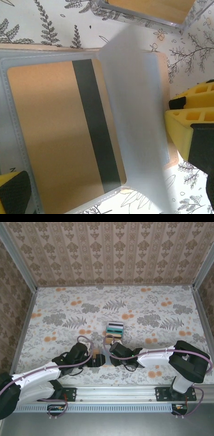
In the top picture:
Is the orange-tan card located at (43,140) located on the left relative to the gripper in this image? Format: JSON
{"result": true}
Which direction, up or down in its own view, must the hand go to point right at the orange-tan card located at (43,140)? Format: JSON
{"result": "up"}
